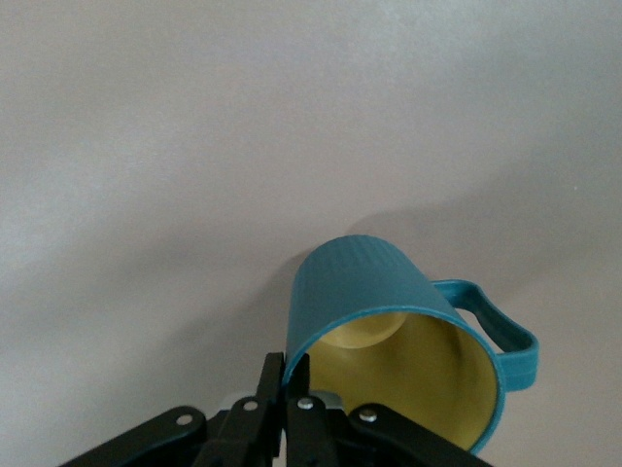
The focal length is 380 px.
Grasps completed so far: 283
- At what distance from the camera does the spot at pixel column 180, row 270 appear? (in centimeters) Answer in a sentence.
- In this image, the depth of the spot at pixel column 180, row 270 is roughly 26.7 cm.
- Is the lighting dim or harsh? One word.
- Dim
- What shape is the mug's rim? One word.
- Round
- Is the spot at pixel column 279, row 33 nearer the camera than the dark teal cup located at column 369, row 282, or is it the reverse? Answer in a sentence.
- For the spot at pixel column 279, row 33 versus the dark teal cup located at column 369, row 282, closer to the camera is the dark teal cup located at column 369, row 282.
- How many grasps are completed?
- So far, 283 grasps have been completed.
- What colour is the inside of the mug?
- The inside of the mug is yellow.
